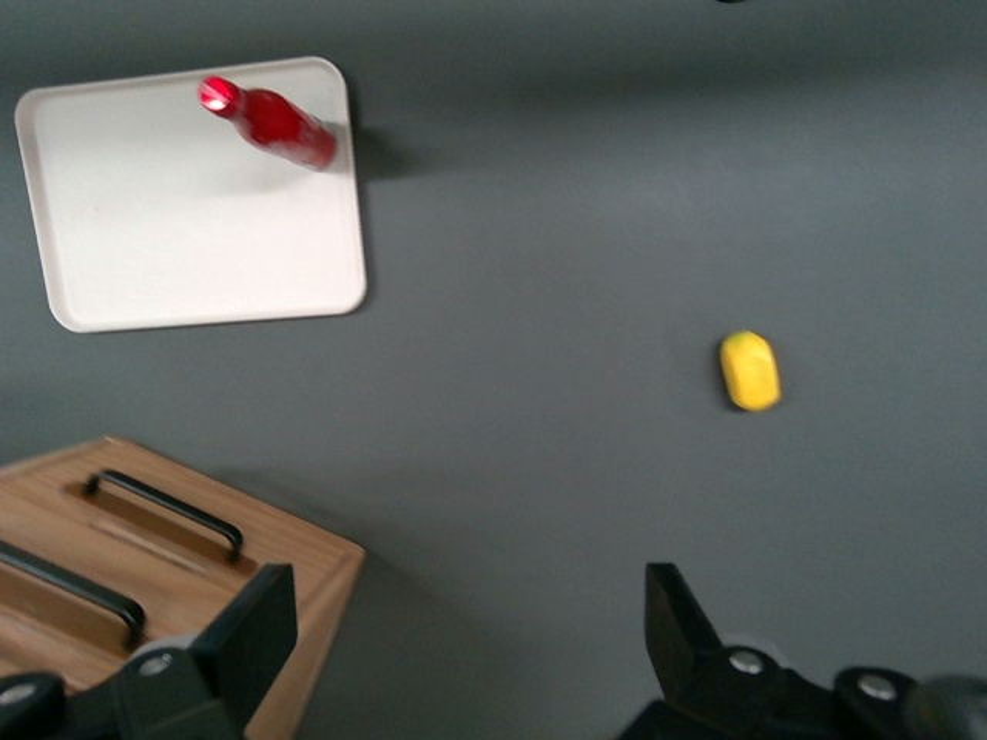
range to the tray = 0.658 metres
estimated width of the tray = 0.270 metres
